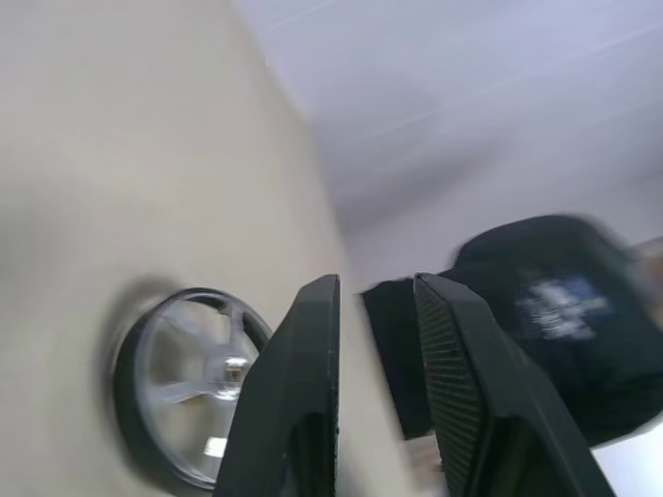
**Question:** If I'm looking through this camera, how far away is point (116, 285)? [centimeters]
**Answer:** 15.8

**Question:** So how far is point (586, 89) from point (474, 412)? [centimeters]
**Answer:** 112.9

**Question:** distance point (578, 88) and point (609, 37)
[centimeters]
**Answer:** 11.5

**Question:** how far away is point (578, 88) from the camera in this shot
[centimeters]
**Answer:** 94.0

